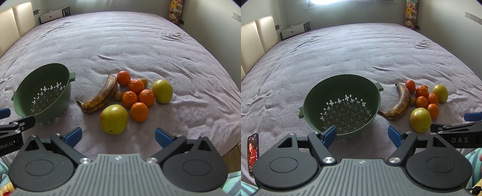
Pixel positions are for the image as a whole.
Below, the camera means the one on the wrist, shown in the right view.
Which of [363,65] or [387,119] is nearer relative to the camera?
[387,119]

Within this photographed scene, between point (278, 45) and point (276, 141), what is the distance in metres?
1.431

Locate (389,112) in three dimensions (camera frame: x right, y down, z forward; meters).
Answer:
(0.079, 0.034, 0.311)

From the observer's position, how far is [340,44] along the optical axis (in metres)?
0.725

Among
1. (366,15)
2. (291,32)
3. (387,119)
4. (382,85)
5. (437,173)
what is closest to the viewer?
(437,173)

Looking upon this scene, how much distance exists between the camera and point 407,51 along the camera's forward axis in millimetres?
616

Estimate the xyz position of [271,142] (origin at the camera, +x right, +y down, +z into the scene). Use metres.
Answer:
(-0.292, 0.133, 0.259)

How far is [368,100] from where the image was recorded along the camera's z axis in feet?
1.088

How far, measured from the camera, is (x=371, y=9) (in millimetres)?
1684

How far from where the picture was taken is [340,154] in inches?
9.92

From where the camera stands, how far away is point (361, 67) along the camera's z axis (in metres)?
0.497

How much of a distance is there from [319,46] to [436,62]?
2.704 ft

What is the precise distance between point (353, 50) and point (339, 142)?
1.803 feet

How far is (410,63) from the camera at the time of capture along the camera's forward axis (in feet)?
1.697

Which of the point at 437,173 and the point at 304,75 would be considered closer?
the point at 437,173

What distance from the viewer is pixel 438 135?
3.24 inches

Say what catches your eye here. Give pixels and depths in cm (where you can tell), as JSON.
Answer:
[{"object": "brown overripe banana", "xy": [400, 103], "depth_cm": 31.0}, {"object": "phone", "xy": [253, 152]}, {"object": "headboard", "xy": [254, 37]}, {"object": "green colander", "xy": [312, 96], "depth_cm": 29.7}, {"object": "nightstand", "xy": [292, 31], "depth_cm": 139.7}, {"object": "purple bedspread", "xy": [361, 52], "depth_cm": 60.6}]

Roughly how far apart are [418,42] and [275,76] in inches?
43.56
